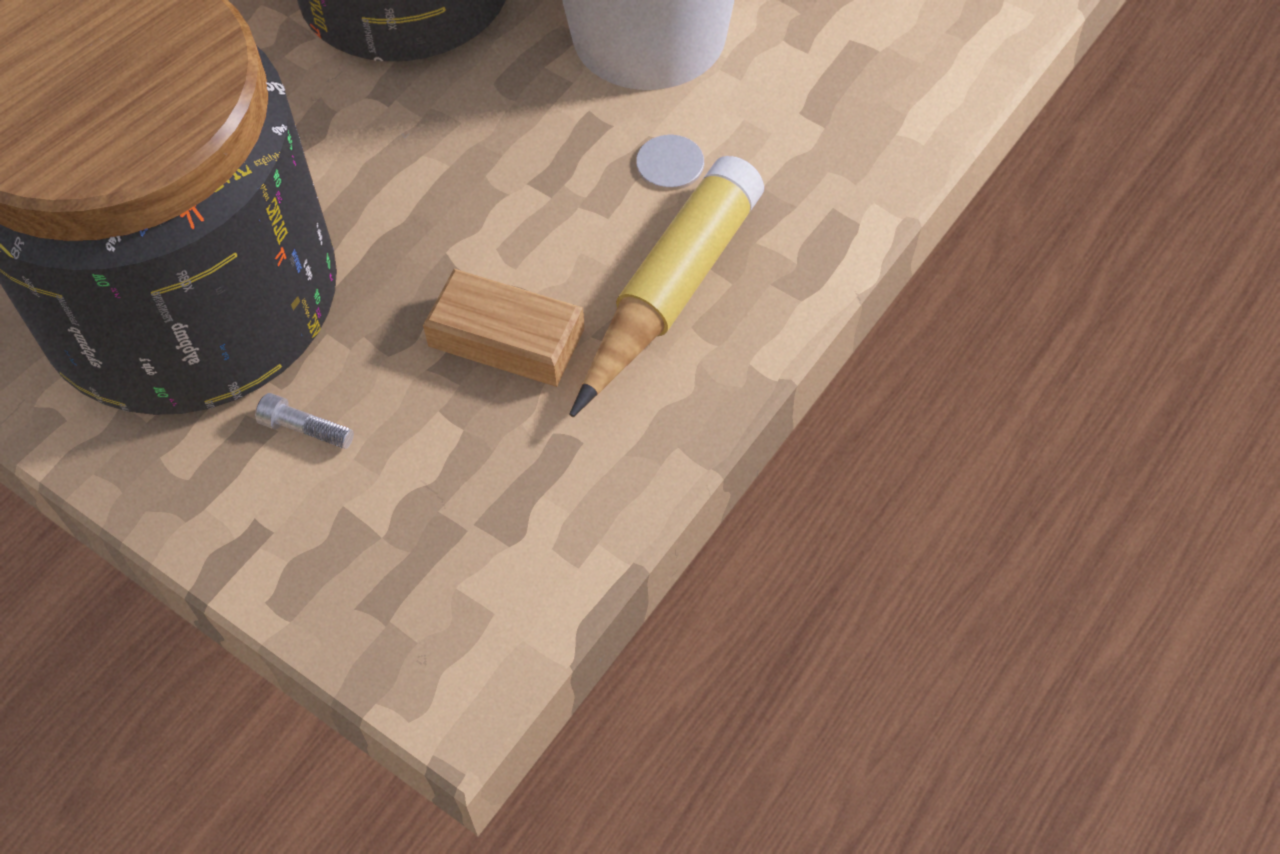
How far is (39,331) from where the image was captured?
1.373ft

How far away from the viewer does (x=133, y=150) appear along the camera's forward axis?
372mm

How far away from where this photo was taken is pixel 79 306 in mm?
394

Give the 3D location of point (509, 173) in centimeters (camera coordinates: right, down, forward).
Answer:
(-4.1, -7.9, 48.8)

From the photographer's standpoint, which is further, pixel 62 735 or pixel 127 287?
pixel 62 735

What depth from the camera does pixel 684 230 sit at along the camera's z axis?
45.4 cm

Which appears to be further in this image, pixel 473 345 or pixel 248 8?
pixel 248 8

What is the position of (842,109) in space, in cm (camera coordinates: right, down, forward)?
(6.5, -10.2, 49.9)

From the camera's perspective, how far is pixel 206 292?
399 mm

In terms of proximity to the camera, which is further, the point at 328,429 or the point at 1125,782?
the point at 1125,782

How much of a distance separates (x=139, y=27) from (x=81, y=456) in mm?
122

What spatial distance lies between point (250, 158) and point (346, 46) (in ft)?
0.41

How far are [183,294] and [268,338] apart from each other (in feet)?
0.12

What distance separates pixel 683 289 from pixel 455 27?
126 mm

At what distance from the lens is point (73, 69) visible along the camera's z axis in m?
0.39

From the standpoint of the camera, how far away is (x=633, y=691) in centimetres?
113.7

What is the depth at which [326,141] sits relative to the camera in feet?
1.63

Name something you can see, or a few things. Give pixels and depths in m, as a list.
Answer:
- bolt (300, 421): 0.434 m
- block (504, 327): 0.441 m
